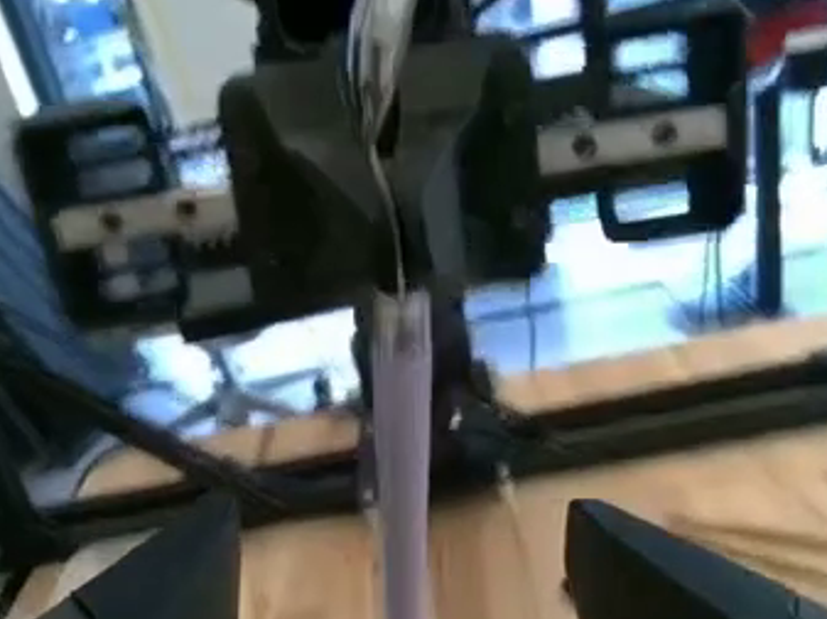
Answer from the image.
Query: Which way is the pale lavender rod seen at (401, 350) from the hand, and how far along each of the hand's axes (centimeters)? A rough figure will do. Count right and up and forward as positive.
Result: [+0, +1, +4]
